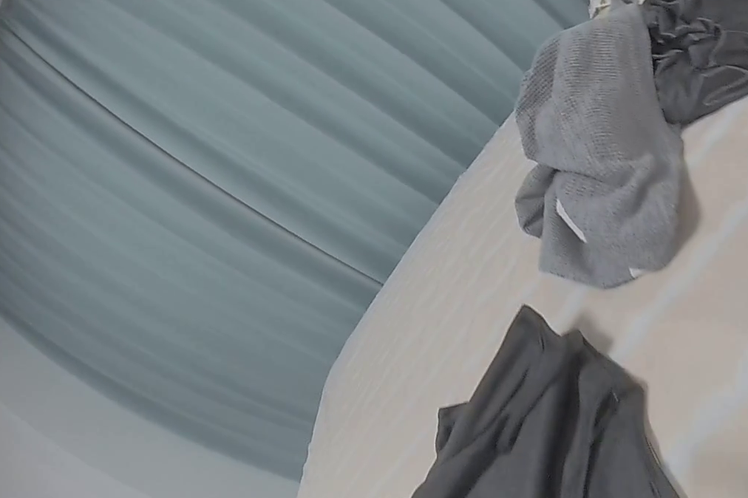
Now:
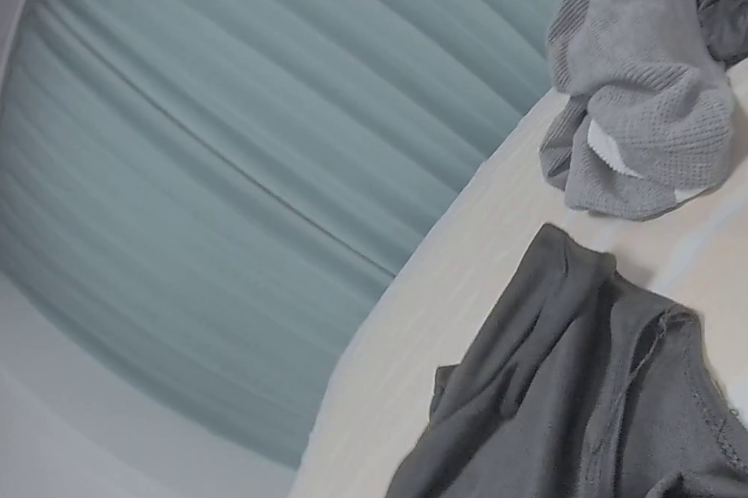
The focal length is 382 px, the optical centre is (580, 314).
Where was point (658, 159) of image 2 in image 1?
[613, 247]
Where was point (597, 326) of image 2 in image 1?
[569, 390]
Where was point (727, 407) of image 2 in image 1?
[659, 463]
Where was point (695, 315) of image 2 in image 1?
[641, 386]
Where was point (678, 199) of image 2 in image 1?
[632, 274]
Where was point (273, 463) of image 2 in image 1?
[274, 476]
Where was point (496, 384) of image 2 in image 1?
[493, 429]
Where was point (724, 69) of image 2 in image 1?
[679, 131]
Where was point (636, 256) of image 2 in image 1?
[598, 323]
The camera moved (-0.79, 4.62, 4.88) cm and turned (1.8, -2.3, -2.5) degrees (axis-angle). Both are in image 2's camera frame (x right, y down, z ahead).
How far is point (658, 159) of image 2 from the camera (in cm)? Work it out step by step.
Match in image 1: (613, 247)
Lens distortion: too large to triangulate
Depth ≈ 18.8 cm
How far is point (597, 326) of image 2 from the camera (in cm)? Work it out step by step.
Match in image 1: (569, 390)
Lens distortion: small
Corrected for the turn = (569, 390) rotated by (-1.8, 2.3, 2.5) degrees = (581, 402)
Parallax in y = 402 - 326 = 76 px
Pixels from centre = 402 - 314 = 88 px
Depth = (focal length * move down - pixels from centre * move ahead) / parallax = (382 * 4.62 - 88 * 4.88) / 76 = (1764.84 - 429.44) / 76 = 1335.4 / 76 = 17.6 cm
